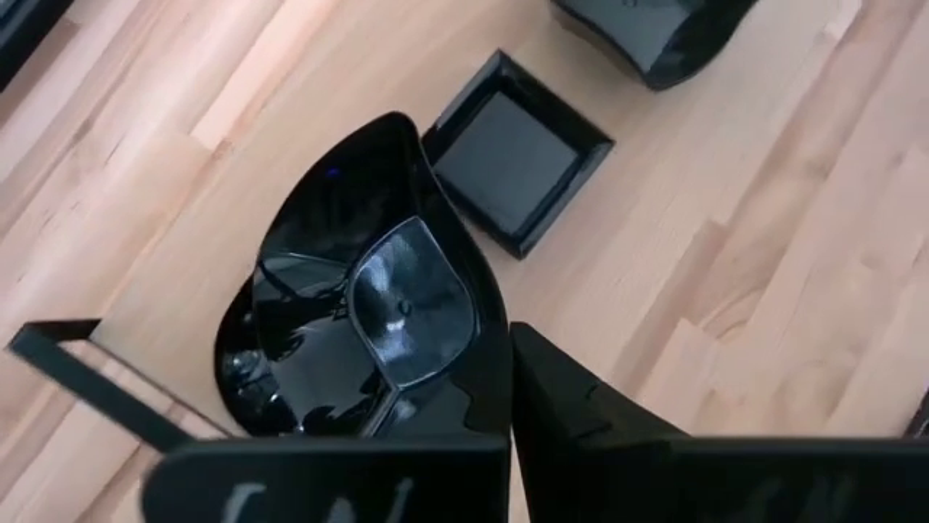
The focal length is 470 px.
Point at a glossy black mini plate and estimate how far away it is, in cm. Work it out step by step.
Pixel: (514, 147)
Edge pixels: (449, 106), (568, 201)
Span in pixels = √((568 - 449)² + (201 - 106)²) = 152 px
Real span ≈ 6.2 cm
Distance from the camera = focal length × real span / span in pixels = 470 × 6.2 / 152 = 19.2 cm
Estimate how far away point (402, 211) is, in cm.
13.1
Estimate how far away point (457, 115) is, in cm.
19.4
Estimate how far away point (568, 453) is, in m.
0.062
